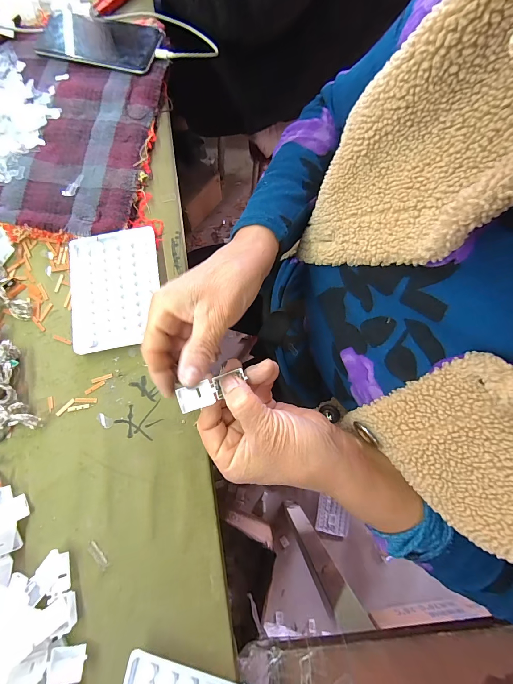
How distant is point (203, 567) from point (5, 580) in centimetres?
16.5

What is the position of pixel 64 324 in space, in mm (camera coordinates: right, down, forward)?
(-208, -20, 306)

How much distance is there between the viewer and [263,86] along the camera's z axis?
616 millimetres

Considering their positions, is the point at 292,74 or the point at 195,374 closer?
the point at 195,374

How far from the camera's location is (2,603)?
0.23 metres

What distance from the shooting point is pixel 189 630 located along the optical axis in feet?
0.83

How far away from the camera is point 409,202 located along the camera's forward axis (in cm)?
21.1

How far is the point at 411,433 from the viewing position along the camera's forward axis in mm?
232

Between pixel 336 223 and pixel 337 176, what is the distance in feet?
0.11

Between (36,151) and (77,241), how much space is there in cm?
13.7

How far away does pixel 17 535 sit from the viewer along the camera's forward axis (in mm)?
252

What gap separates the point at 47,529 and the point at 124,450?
0.300 ft

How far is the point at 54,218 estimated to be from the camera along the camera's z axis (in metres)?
0.32

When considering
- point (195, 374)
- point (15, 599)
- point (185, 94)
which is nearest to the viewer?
point (195, 374)

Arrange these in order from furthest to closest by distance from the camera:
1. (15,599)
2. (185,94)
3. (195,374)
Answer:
1. (185,94)
2. (15,599)
3. (195,374)

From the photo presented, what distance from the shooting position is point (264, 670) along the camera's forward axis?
285 mm

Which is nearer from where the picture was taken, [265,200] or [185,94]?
[265,200]

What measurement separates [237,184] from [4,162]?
3.453 ft

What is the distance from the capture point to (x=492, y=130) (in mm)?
173

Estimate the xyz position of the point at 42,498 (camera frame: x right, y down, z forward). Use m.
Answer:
(-0.199, 0.143, 0.265)

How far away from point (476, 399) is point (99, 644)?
0.34 meters

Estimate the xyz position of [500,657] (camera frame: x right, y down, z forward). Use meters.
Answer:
(0.207, 0.273, 0.305)

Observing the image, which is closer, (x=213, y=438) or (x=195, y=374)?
(x=195, y=374)
